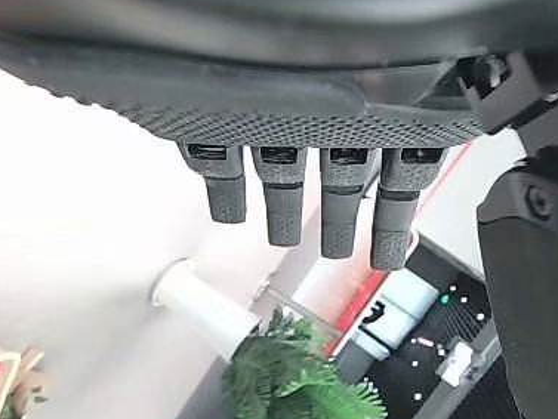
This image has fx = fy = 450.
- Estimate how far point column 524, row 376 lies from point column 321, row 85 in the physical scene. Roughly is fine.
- 6 cm
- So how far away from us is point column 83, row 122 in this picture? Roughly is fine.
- 112 cm
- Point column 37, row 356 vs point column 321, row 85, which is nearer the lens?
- Point column 321, row 85
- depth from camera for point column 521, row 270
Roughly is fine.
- 7 cm
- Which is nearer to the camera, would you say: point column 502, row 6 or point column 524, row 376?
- Point column 502, row 6
